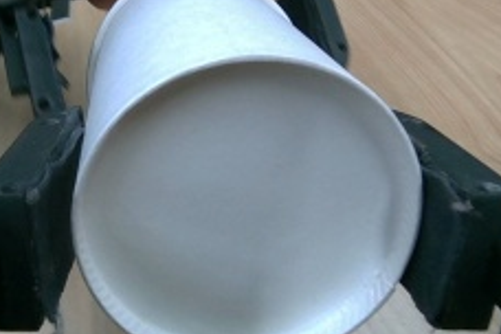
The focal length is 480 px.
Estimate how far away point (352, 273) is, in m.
0.079
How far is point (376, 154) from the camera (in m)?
0.074
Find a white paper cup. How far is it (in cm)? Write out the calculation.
Position in the image: (247, 190)
Endpoints: (82, 152), (418, 192)
Apparent size = sqrt((418 - 82)**2 + (192 - 152)**2) = 338 px
Real size ~ 5.3 cm
Distance = focal length * real size / apparent size = 480 * 5.3 / 338 = 7.5 cm
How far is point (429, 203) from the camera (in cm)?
7.6
